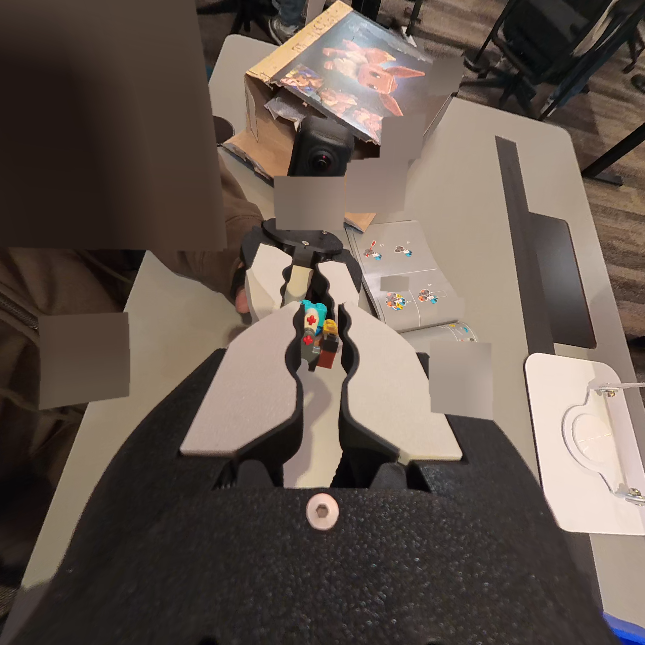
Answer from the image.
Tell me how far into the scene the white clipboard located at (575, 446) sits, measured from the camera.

0.368 meters

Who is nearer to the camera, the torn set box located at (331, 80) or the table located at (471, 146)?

The torn set box

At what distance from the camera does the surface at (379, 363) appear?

0.091 meters

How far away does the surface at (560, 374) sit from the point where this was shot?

0.405 meters

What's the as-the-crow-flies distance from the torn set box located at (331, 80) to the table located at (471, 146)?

0.312 meters

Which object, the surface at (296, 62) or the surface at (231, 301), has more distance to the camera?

The surface at (296, 62)

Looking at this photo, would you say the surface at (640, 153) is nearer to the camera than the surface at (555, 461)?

No

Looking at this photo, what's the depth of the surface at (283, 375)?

0.085 meters

